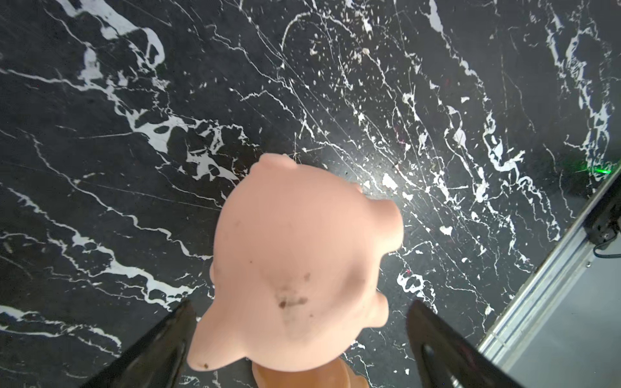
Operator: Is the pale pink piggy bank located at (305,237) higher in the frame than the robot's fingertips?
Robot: yes
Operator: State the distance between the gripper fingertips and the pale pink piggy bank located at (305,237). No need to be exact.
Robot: ~3 centimetres
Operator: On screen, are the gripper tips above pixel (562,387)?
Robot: yes
